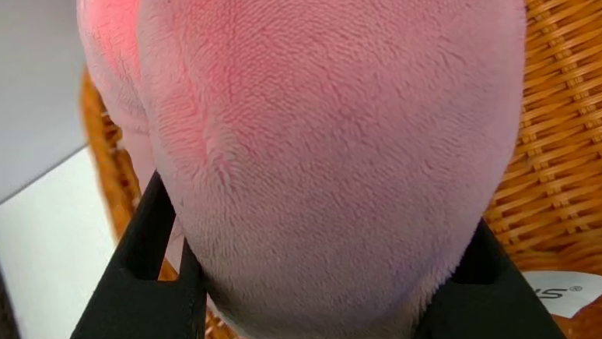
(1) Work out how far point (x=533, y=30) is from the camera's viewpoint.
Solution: Around 21.7 centimeters.
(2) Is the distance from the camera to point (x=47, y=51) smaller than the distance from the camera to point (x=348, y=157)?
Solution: no
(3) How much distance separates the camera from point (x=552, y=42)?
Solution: Somewhere near 21.4 centimeters.
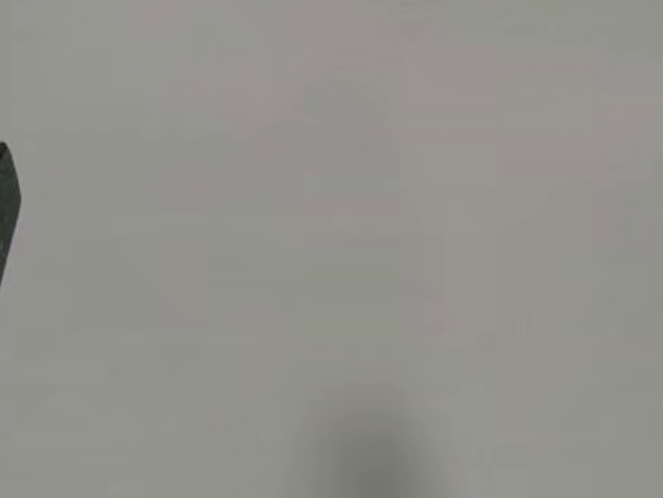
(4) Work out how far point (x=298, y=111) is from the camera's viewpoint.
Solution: Around 26.9 centimeters.
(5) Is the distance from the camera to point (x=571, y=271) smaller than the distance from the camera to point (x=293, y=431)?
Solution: no
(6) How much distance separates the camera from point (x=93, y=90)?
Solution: Somewhere near 27.3 centimeters.
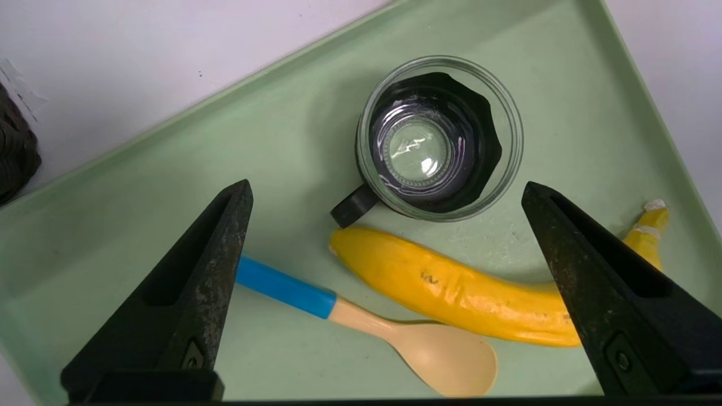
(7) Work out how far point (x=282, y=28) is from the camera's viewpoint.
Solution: Around 20.8 centimeters.
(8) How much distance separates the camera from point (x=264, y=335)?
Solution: Somewhere near 20.8 centimeters.
